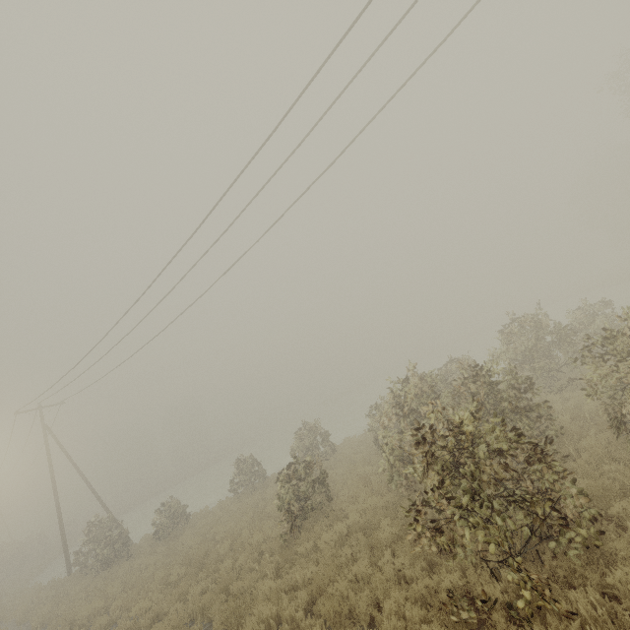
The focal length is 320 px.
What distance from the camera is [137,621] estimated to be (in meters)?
10.2

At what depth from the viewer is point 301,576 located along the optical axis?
336 inches

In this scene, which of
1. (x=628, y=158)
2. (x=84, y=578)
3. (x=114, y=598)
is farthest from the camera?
(x=628, y=158)

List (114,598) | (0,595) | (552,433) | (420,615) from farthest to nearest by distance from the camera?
(0,595)
(114,598)
(552,433)
(420,615)

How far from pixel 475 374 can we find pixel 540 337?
812 cm

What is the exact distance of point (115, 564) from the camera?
1842 centimetres

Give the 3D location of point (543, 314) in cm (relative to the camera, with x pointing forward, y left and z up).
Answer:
(1315, -955, 2)

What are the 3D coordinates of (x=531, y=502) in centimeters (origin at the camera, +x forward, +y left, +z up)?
(489, -335, -291)

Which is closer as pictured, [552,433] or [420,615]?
[420,615]

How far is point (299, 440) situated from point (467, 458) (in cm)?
1496

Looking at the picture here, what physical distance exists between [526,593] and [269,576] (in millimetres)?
7621

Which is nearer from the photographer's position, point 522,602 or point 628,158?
point 522,602

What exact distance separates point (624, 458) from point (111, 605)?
18.7m

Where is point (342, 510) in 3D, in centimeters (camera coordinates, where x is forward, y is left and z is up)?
(1202, -103, -746)

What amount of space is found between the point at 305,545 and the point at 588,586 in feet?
24.2

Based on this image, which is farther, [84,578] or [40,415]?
[40,415]

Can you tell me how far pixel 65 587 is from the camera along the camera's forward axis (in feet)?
63.1

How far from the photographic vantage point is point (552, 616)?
4.49 metres
